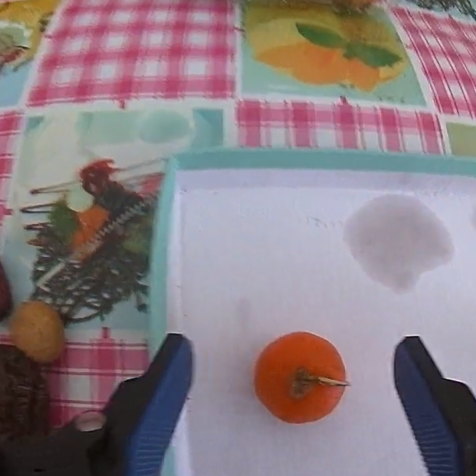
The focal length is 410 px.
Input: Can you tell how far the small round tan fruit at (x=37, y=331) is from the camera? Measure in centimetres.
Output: 13.5
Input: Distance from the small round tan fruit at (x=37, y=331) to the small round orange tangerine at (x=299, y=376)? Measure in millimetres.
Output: 104
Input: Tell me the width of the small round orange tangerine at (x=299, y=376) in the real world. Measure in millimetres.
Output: 34
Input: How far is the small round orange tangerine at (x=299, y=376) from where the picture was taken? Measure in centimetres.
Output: 13.7
